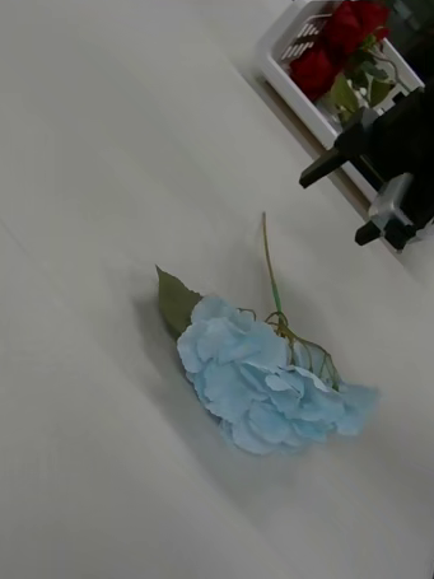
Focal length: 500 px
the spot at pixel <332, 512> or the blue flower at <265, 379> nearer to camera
The blue flower at <265, 379>.

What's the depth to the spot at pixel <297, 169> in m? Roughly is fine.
0.67 m.

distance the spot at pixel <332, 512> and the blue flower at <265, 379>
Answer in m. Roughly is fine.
0.15 m.

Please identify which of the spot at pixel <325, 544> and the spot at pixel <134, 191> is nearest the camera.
The spot at pixel <325, 544>.

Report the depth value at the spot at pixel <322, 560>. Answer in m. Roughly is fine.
0.38 m.

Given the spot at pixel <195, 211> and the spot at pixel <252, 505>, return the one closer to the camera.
The spot at pixel <252, 505>.

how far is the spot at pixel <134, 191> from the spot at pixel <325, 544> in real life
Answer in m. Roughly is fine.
0.34 m.

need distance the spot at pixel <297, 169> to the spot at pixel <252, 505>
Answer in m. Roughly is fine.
0.45 m.

